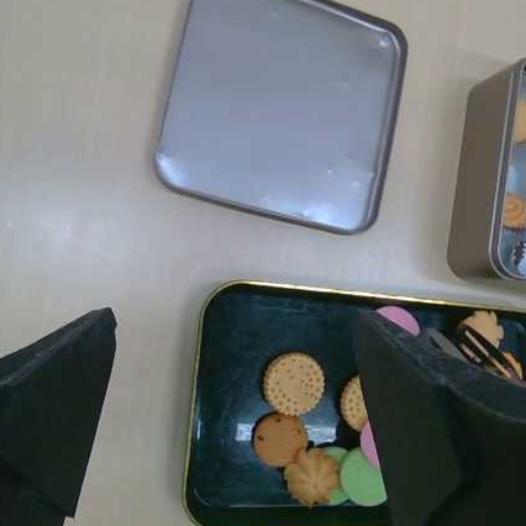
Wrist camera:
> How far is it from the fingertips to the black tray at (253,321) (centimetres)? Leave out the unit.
23
